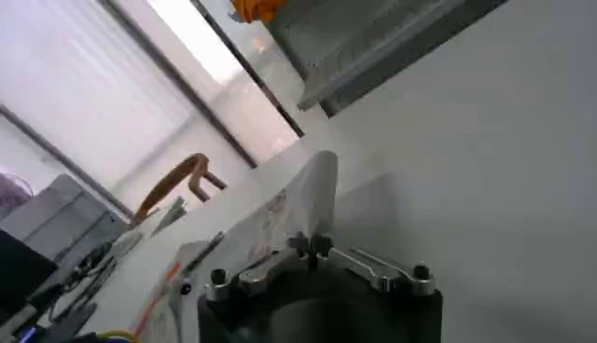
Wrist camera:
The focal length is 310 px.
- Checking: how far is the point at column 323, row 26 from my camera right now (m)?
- Approx. 1.29m.
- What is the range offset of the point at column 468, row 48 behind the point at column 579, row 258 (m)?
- Approx. 0.25m.
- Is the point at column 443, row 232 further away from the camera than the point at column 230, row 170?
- Nope.
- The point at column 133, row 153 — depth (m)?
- Approx. 2.16m.
